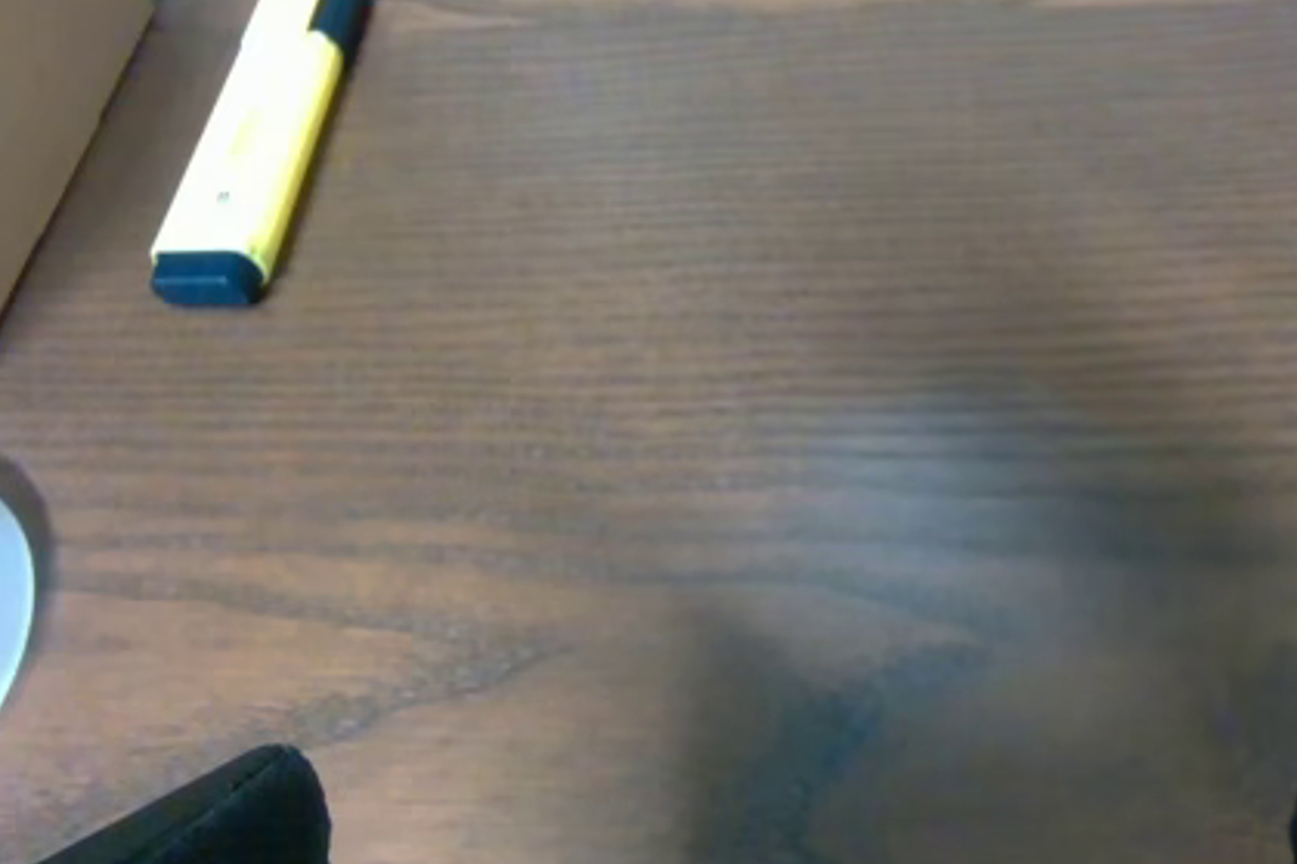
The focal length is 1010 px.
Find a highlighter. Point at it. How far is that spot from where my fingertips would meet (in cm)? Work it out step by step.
Where the fingertips would meet: at (796, 829), depth: about 9.5 cm
Highlighter: at (261, 122), depth: about 24.6 cm
Forward = object depth - fingertip depth = 24.6 - 9.5 = 15.1 cm
Right of the fingertips: about -13.2 cm
Down from the fingertips: about -11.8 cm
Straight-line distance = sqrt(forward^2 + right^2 + down^2) = sqrt(15.1^2 + (-13.2)^2 + (-11.8)^2) = 23.3 cm
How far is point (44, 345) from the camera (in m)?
0.23
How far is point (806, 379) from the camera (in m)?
0.22
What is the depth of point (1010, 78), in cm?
25.7
